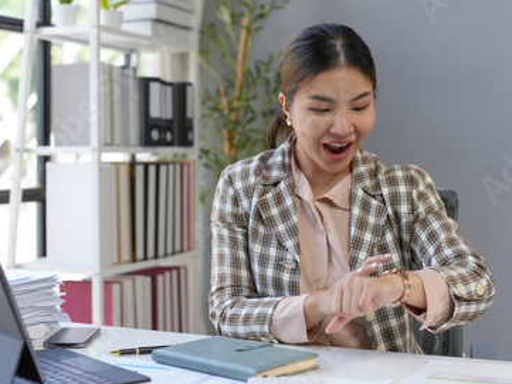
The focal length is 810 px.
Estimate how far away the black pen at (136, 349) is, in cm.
146.1
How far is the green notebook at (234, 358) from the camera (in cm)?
133.8
